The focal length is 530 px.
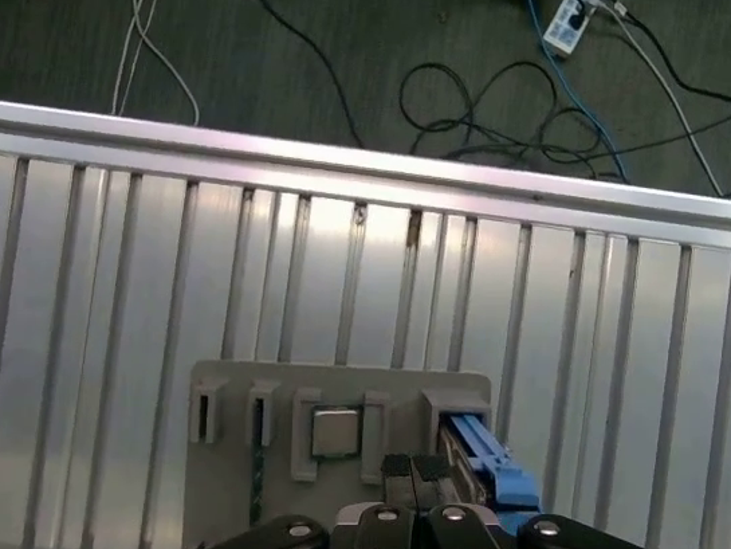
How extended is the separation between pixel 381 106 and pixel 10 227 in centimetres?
96.3

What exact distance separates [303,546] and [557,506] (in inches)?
13.04

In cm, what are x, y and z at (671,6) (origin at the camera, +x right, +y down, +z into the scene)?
(72.8, -63.9, 123.9)

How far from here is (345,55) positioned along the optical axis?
1.227 metres

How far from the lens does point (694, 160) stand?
1.236 metres

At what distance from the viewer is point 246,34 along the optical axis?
1226mm

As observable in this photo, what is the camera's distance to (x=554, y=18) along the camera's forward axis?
1.215 meters

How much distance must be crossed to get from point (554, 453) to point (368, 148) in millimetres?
948

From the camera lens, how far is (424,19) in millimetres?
1231

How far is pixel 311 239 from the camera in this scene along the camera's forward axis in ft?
1.240

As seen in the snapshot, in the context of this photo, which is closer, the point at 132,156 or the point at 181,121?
the point at 132,156

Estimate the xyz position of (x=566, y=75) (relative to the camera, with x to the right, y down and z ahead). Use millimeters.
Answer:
(472, -466, 1233)

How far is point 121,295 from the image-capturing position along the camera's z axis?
14.95 inches

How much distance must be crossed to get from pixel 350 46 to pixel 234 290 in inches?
39.65

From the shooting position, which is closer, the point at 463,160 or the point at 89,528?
the point at 89,528

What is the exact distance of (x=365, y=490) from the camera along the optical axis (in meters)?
0.365
